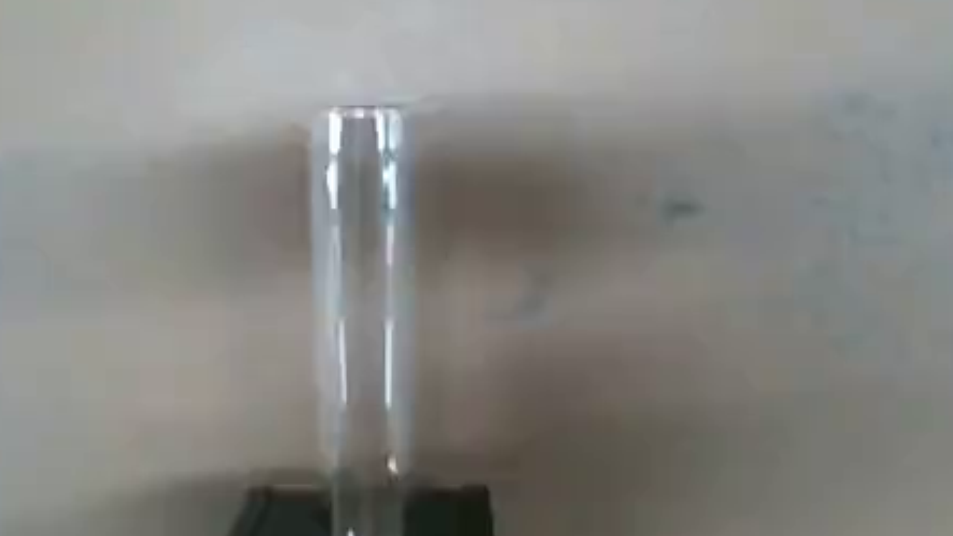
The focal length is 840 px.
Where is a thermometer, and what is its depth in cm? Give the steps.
Location: (362, 367)
Opposite edges: (322, 441), (410, 441)
Apparent span = 410 - 322 = 88 px
Actual span ~ 1.9 cm
Distance = focal length * actual span / apparent span = 840 * 1.9 / 88 = 18.1 cm
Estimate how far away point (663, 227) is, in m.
0.17
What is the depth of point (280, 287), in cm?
17.4
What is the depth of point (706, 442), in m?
0.18
